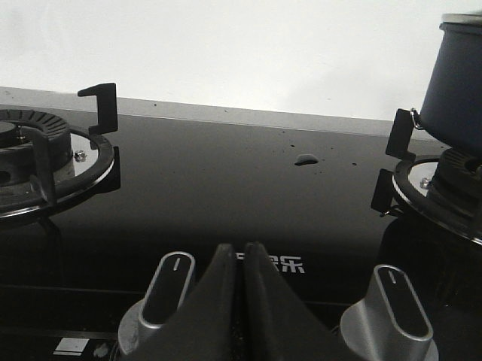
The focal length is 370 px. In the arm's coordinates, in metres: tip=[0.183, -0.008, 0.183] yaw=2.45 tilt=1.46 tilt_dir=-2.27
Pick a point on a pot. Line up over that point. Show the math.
Pot: at (459, 83)
Spot straight below the gripper: below the image
Gap right in the image ≈ 0.158 m
Gap up in the image ≈ 0.180 m
Image right, in the arm's axes = (cos(yaw), sin(yaw)) = (cos(2.45), sin(2.45)) = (-0.770, 0.638)
Image up, in the arm's axes = (-sin(yaw), cos(yaw)) = (-0.638, -0.770)
Move = gap right * image right + gap up * image up = 0.158 * (-0.770, 0.638) + 0.180 * (-0.638, -0.770) = (-0.236, -0.038) m
Goal = tip + move = (0.183, -0.008) + (-0.236, -0.038) = (-0.053, -0.046) m
Length of the move = sqrt((-0.236)^2 + (-0.038)^2) = 0.239 m
Lined up already (within 0.02 m)? 0.239 >= 0.02, so no
